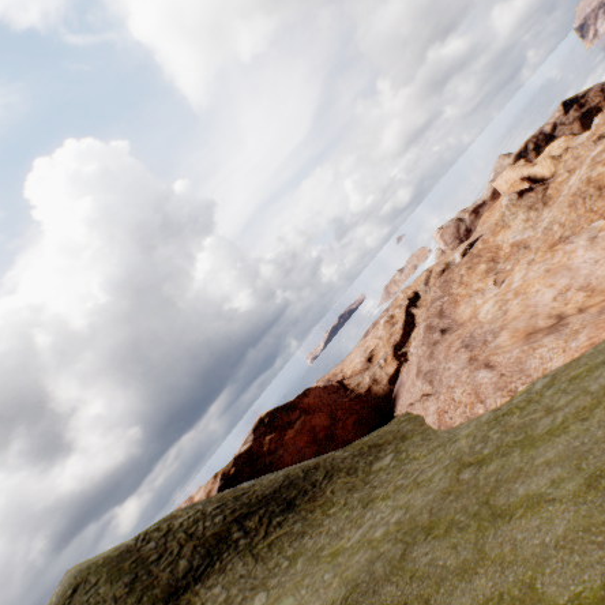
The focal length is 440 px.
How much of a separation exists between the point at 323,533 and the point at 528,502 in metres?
11.8

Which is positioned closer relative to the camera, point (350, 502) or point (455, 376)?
point (350, 502)

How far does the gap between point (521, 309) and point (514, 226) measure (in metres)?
21.2

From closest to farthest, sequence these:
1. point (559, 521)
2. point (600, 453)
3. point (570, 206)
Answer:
point (559, 521), point (600, 453), point (570, 206)

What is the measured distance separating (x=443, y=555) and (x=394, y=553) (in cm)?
203

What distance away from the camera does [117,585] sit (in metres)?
22.7

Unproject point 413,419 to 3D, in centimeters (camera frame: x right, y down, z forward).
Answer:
(739, 760, 2806)

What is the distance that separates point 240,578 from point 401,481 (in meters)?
8.04

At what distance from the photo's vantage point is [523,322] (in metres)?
22.2

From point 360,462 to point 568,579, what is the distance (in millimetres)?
19123

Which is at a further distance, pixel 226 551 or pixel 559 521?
pixel 226 551

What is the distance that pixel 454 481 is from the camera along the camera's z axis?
13.9 meters

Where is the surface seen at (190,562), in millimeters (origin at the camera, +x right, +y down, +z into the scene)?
(-5264, 12548, 22151)

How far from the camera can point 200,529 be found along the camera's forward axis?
2422 centimetres

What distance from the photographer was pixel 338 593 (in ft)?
40.5

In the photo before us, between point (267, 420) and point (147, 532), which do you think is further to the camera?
point (267, 420)

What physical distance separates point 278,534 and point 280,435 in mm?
19178

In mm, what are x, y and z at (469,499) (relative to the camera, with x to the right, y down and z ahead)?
(4816, 5615, 12153)

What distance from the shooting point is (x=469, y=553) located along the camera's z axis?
9674 millimetres

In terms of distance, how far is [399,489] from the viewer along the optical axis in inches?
703

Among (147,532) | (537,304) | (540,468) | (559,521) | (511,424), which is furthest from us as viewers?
(147,532)

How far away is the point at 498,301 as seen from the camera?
27.6 m

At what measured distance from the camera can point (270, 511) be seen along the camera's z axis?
23324 mm
